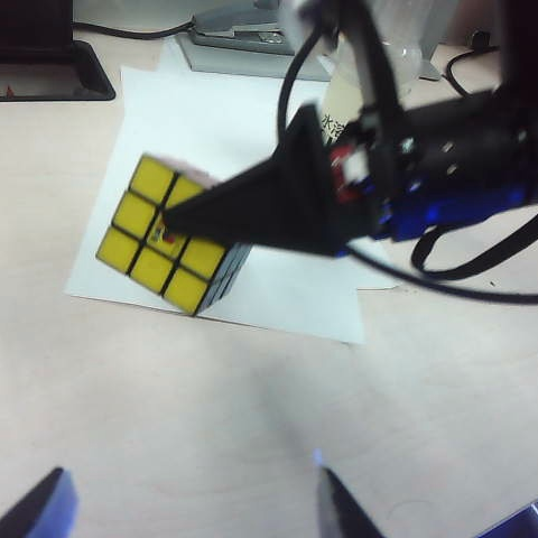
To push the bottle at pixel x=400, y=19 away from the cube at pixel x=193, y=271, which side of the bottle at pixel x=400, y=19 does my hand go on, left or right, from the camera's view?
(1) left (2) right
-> (1) left
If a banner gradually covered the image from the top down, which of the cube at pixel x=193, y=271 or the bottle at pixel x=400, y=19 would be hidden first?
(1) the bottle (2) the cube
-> (1) the bottle
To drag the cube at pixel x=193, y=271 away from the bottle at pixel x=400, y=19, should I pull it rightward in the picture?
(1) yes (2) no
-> (2) no
